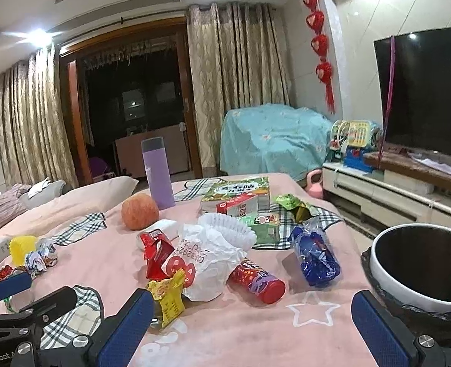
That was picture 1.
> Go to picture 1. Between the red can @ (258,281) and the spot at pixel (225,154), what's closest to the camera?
red can @ (258,281)
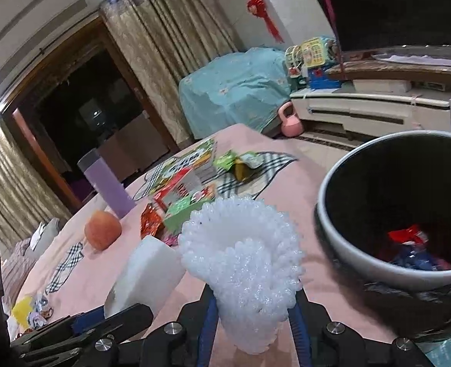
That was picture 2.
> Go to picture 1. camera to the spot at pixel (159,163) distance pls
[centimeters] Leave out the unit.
61.2
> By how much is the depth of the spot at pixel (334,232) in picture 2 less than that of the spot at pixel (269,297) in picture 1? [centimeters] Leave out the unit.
7.5
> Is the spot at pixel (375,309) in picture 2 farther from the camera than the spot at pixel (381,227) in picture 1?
No.
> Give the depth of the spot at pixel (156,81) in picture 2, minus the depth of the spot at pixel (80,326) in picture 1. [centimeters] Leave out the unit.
202.1
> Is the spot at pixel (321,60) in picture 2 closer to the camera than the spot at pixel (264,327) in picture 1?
No.
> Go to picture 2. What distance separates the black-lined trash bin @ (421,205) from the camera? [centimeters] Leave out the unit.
22.6
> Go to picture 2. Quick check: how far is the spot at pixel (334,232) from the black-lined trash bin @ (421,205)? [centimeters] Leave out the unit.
18.2
